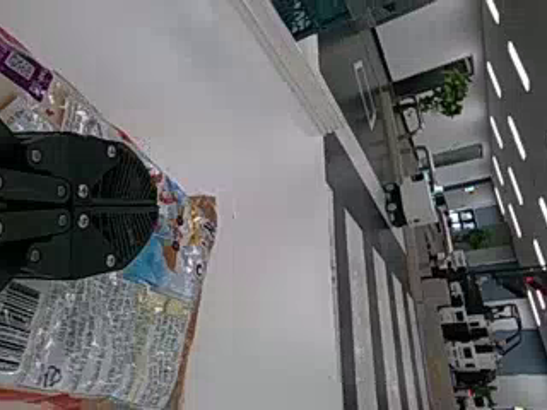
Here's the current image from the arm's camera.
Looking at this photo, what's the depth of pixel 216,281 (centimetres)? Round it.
34
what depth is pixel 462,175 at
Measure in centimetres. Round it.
1088
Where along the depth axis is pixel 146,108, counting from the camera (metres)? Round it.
0.31
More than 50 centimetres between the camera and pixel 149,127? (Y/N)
N
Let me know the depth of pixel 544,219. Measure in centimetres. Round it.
831
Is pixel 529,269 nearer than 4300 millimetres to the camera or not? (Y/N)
N
